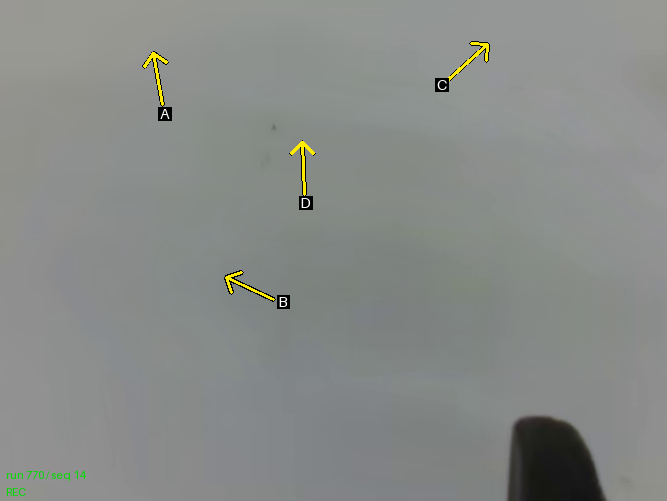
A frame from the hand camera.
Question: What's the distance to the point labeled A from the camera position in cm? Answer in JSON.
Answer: {"result_cm": 59.1}

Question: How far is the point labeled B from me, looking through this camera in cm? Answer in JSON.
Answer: {"result_cm": 52.2}

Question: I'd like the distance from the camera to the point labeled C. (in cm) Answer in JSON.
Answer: {"result_cm": 59.1}

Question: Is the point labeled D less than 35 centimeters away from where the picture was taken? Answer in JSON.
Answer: {"result": false}

